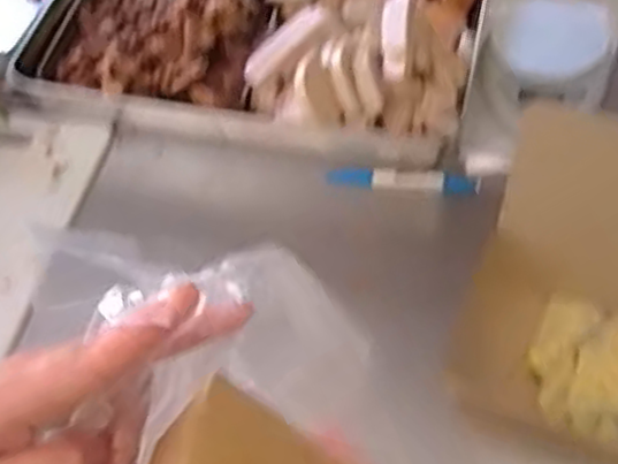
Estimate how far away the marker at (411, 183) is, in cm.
77.4
